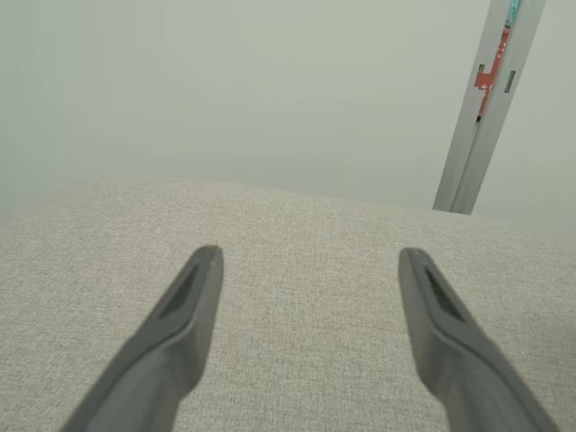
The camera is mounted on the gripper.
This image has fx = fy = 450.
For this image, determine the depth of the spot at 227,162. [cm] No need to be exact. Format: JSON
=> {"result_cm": 83}
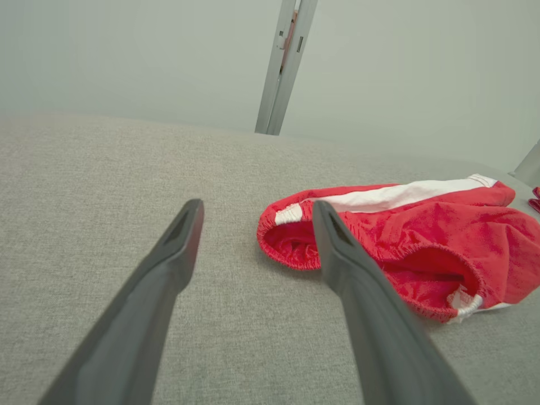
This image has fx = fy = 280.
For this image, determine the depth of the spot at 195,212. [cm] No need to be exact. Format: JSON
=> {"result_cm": 9}
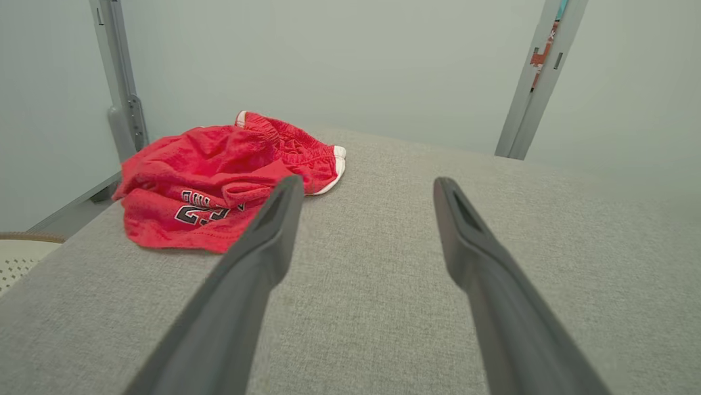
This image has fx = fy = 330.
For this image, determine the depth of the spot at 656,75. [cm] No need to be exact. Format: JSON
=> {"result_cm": 64}
